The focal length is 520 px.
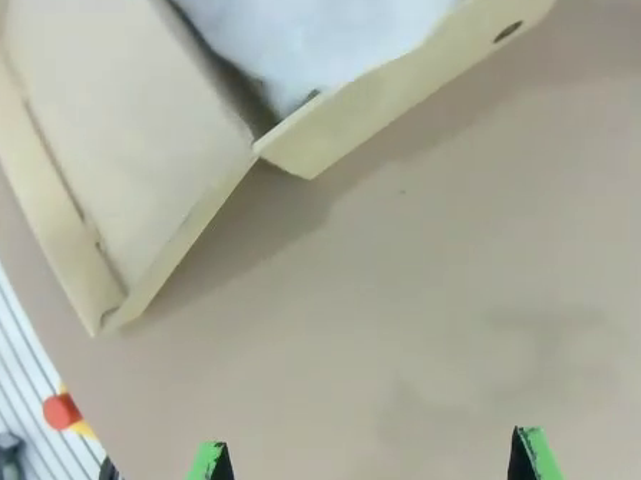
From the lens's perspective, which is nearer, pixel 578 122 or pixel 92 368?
pixel 578 122

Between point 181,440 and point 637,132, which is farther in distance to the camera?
point 181,440

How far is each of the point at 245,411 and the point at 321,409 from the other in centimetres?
5.4

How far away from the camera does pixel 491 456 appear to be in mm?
288

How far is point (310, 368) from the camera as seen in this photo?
323 mm

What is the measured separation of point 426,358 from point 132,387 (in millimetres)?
216

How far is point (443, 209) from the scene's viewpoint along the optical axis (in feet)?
0.984

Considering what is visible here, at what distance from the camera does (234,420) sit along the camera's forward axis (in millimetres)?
337

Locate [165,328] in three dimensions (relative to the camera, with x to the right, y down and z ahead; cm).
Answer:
(-10.9, 6.2, 35.4)

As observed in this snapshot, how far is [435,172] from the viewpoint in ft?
0.989

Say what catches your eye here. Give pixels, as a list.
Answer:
- box (118,136)

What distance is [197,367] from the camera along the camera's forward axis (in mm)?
347

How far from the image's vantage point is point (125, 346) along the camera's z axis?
0.364 m

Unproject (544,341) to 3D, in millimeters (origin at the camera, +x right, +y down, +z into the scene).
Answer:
(130, 57, 282)

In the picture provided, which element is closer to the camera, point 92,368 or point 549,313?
point 549,313

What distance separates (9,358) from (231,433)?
1.016ft

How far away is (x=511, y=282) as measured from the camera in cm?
28.8
